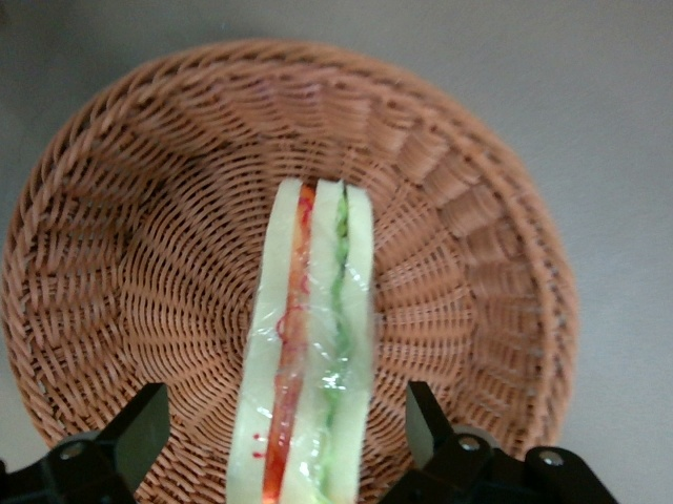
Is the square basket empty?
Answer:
No, and the basket is round, not square.
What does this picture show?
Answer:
A plastic-wrapped sandwich with red and green fillings lies in a round brown wicker basket on a grey surface, with two black gripper fingers at the bottom edge.
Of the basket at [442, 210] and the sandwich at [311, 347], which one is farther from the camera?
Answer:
The basket
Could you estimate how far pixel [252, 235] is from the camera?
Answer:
9.3 inches
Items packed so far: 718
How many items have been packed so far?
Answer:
So far, 718 items have been packed.
